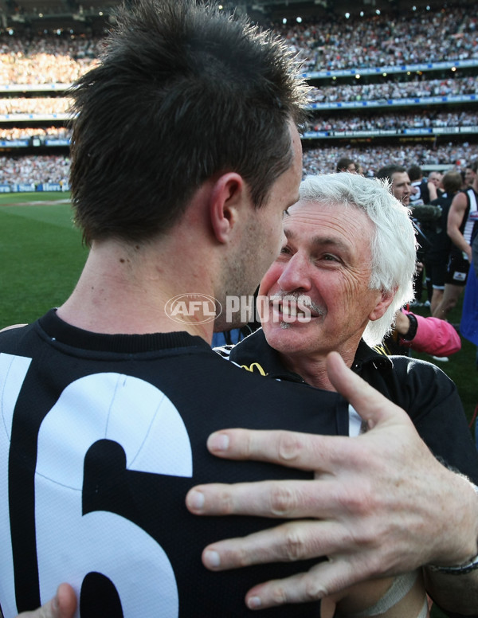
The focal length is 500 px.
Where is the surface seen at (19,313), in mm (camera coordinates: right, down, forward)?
(-3527, 70, 7965)

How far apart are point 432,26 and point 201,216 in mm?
45890

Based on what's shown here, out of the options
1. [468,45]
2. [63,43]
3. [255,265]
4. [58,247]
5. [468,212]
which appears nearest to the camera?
[255,265]

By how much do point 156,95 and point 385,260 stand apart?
1311mm

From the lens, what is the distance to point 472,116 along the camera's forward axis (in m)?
36.8

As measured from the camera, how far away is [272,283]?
82.7 inches

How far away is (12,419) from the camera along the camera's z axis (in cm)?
96

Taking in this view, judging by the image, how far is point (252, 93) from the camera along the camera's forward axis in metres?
1.08

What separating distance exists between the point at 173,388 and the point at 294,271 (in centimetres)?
120

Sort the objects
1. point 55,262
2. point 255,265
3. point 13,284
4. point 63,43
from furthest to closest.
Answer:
1. point 63,43
2. point 55,262
3. point 13,284
4. point 255,265

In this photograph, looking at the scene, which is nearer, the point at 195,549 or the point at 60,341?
the point at 195,549

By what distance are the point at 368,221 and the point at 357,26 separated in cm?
4670

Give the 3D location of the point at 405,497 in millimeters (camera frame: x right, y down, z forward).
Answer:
(301, 340, 894)

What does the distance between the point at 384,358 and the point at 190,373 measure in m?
1.20

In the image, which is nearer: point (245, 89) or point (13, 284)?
point (245, 89)

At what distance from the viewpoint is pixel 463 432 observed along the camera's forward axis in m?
1.76

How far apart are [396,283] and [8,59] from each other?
5315cm

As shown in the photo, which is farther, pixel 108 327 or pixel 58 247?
pixel 58 247

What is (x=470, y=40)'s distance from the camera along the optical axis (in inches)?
1428

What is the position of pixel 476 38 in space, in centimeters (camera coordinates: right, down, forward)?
(1721, -1964, 3600)

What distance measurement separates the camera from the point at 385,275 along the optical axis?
207 centimetres

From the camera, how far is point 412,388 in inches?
73.9

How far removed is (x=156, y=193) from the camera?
3.34 ft
